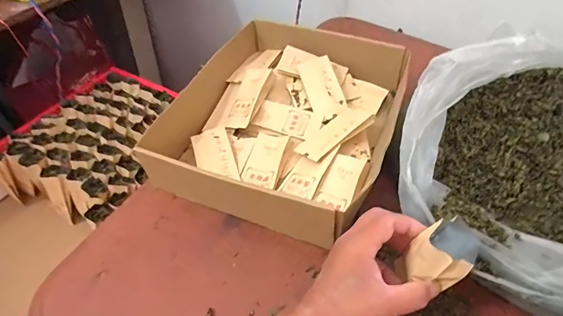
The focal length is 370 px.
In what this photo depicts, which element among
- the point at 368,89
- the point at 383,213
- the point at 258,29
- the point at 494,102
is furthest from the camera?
the point at 258,29

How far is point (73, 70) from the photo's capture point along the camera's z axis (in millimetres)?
1005

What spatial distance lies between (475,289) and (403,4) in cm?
64.2

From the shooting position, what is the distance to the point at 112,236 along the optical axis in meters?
0.483

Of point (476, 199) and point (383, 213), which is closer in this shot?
point (383, 213)

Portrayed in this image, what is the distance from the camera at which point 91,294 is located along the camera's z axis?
437mm

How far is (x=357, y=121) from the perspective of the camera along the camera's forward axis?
19.86 inches

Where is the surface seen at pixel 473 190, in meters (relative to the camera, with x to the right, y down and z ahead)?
(0.226, 0.038, 0.430)

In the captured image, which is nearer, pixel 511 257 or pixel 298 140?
pixel 511 257

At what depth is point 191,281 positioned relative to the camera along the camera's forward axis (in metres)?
0.431

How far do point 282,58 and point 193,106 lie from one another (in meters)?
0.169

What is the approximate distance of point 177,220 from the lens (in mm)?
486

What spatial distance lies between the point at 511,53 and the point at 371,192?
19.9cm

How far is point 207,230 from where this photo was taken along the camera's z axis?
47.1 cm

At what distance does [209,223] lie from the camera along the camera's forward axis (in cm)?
47.7

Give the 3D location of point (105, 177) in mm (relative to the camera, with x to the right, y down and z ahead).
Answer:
(-290, 33, 621)

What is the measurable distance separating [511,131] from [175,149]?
1.442ft

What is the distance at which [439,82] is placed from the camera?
377 millimetres

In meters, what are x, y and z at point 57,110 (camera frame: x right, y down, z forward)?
(-0.438, -0.094, 0.739)

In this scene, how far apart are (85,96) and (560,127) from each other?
0.796 meters

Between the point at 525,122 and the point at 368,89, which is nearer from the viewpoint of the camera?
the point at 525,122

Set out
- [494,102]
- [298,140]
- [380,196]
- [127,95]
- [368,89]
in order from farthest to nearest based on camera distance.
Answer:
[127,95] > [368,89] > [298,140] > [494,102] > [380,196]

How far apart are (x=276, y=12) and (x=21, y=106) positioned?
72.2 centimetres
